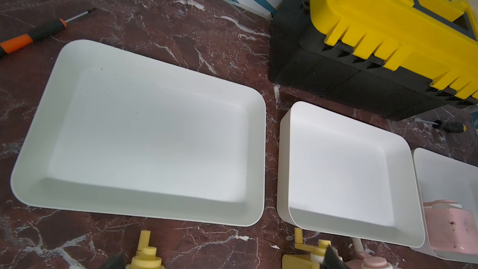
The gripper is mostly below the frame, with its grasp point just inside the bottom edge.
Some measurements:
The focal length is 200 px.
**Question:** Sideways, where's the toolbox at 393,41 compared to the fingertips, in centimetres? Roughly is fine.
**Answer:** Right 22 centimetres

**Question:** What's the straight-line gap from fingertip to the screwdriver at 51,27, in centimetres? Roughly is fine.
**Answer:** 35 centimetres

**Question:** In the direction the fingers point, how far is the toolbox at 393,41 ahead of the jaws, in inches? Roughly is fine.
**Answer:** 9 inches

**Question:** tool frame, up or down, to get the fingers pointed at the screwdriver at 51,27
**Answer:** Up

